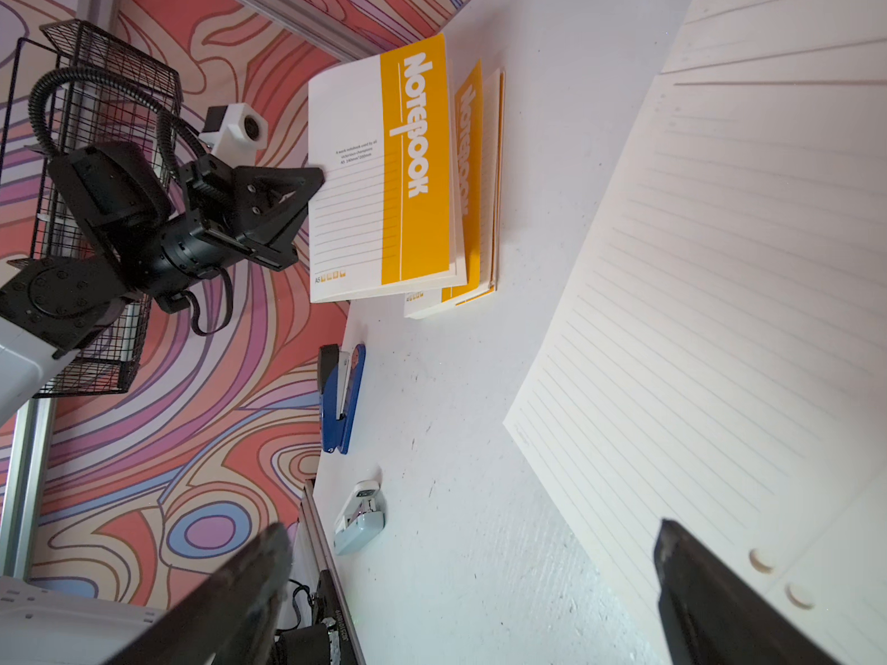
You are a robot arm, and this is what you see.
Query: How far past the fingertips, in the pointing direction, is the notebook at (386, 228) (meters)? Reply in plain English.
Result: The fingertips would draw even with the notebook at (386, 228) after a forward move of 0.254 meters.
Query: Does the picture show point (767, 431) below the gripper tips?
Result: No.
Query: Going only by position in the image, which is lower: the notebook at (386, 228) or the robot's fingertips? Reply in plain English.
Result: In the image, the robot's fingertips appear lower than the notebook at (386, 228).
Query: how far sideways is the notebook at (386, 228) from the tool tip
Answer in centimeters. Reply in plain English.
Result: For the fingers to line up with the notebook at (386, 228), the hand should shift 7.9 centimeters left.
